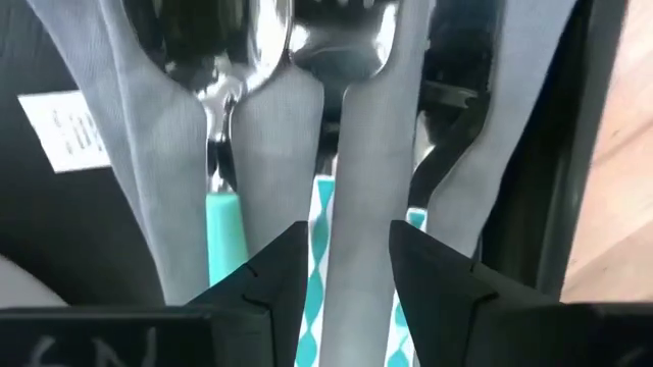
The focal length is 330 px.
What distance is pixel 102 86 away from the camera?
99mm

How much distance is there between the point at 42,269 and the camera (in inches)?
5.54

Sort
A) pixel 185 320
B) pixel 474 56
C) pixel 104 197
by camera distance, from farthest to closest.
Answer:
pixel 104 197, pixel 474 56, pixel 185 320

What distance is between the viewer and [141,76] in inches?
3.74

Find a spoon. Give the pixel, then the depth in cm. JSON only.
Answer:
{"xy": [219, 61], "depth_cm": 9.3}

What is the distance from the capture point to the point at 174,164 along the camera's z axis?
10.6 centimetres

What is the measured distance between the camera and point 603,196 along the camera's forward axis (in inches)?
5.18

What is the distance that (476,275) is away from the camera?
6.9 cm

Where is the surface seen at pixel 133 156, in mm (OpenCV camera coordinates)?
(-60, -8, 105)

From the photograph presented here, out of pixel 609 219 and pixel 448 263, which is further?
pixel 609 219

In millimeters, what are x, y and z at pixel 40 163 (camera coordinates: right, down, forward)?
(-100, -6, 115)

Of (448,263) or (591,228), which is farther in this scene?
(591,228)

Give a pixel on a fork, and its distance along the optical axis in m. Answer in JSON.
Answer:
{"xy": [332, 106], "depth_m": 0.099}

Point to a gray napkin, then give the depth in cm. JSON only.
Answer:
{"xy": [134, 164], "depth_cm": 10.6}

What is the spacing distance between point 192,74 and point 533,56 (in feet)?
0.323

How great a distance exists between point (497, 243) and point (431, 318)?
0.068 meters

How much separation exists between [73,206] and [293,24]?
0.107 m

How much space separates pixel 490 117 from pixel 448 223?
3.9 centimetres

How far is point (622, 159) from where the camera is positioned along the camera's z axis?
0.123 meters

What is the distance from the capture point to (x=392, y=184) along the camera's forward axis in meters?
0.111
